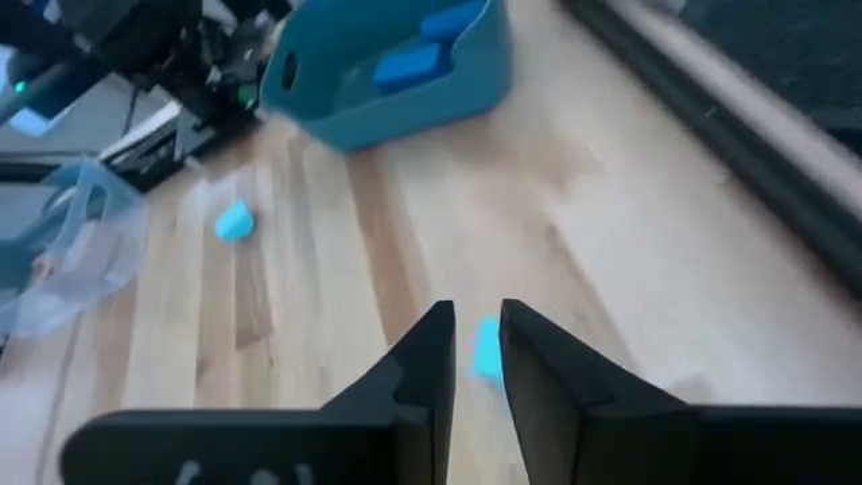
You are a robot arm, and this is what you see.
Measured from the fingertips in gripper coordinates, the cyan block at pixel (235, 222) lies 19.4 cm to the left, 6.2 cm down and 28.3 cm forward.
